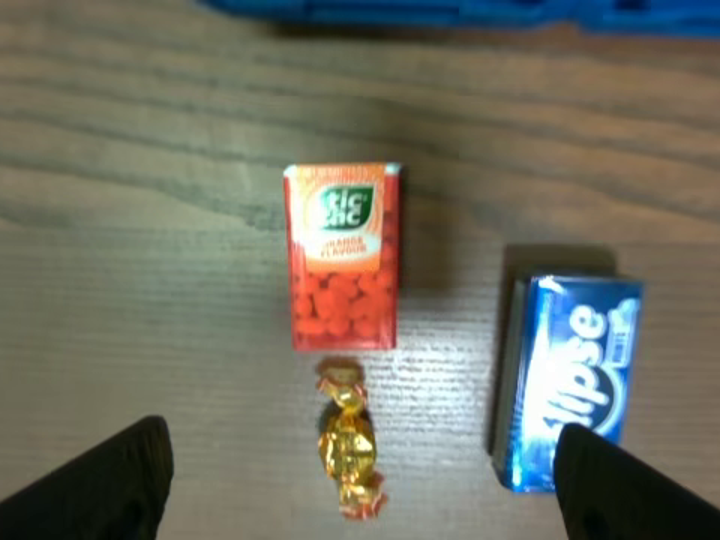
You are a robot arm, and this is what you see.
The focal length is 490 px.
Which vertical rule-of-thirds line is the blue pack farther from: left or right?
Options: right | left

left

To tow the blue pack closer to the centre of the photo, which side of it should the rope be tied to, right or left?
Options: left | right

left

